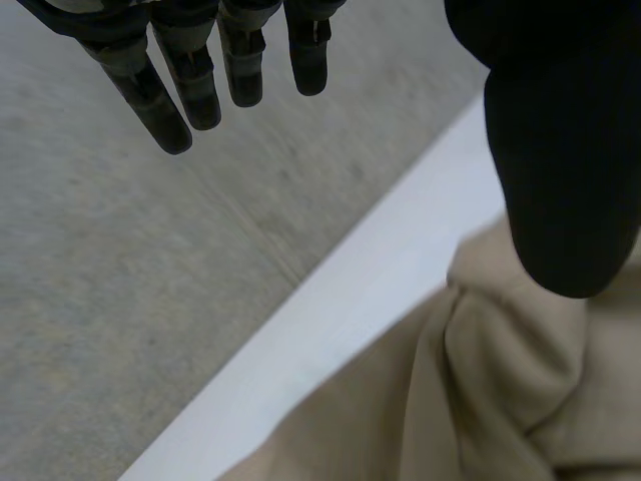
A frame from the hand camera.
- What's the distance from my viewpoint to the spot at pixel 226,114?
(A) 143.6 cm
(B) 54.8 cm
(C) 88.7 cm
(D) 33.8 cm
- B
